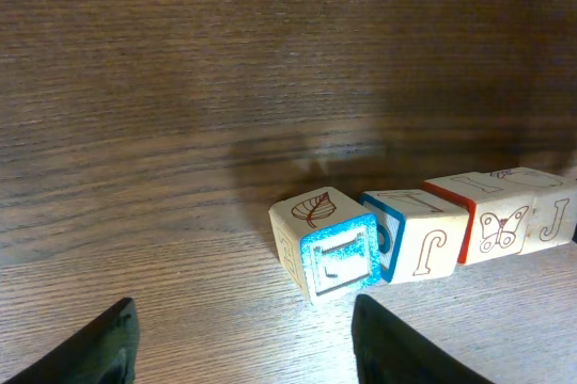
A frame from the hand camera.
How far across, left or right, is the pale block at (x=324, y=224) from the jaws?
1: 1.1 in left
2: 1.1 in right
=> 2: 1.1 in right
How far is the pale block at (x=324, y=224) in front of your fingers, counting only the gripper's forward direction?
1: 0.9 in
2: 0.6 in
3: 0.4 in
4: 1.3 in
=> 4: 1.3 in
